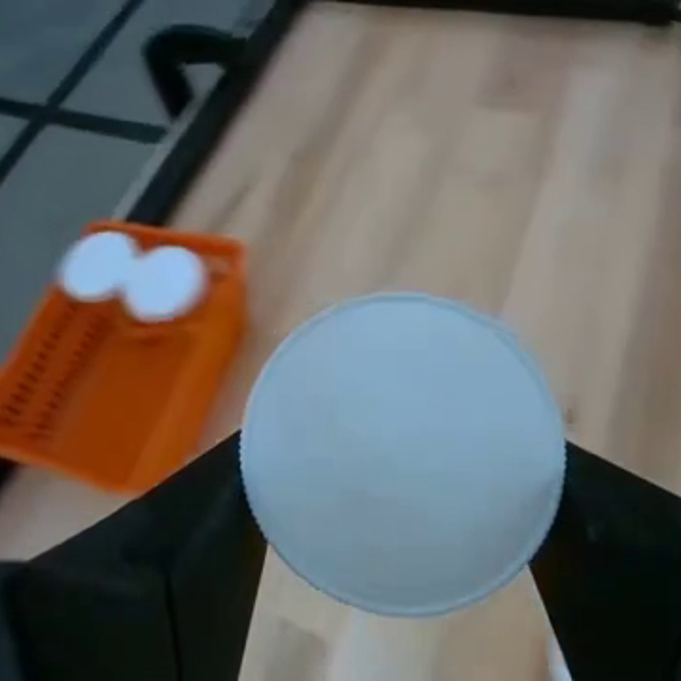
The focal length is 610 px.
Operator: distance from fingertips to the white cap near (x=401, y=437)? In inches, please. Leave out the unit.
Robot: 1.1
